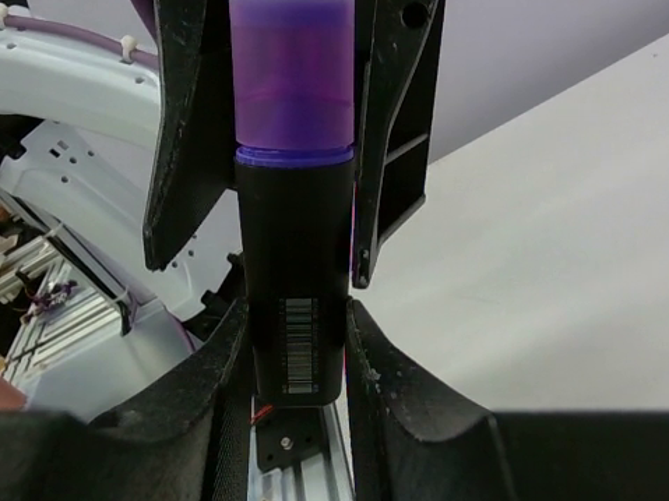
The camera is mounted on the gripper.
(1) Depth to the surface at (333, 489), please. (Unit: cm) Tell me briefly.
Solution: The distance between the lens and the surface at (333, 489) is 46.0 centimetres.
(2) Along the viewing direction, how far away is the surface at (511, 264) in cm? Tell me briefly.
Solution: From where the picture was taken, the surface at (511, 264) is about 54.5 centimetres away.
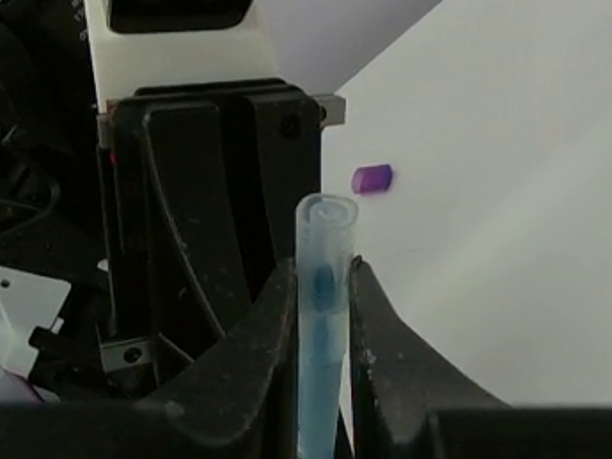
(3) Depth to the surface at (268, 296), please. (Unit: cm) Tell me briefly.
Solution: The distance between the lens and the surface at (268, 296) is 12.6 centimetres.
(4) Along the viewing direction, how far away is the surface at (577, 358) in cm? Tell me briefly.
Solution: From where the picture was taken, the surface at (577, 358) is about 39.7 centimetres away.
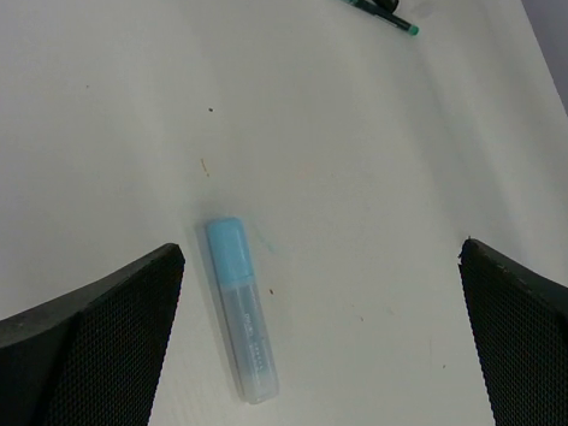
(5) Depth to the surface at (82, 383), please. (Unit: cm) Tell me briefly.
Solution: The distance between the lens and the surface at (82, 383) is 9.4 centimetres.
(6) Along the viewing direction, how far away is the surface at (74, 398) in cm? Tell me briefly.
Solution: From where the picture was taken, the surface at (74, 398) is about 9.1 centimetres away.
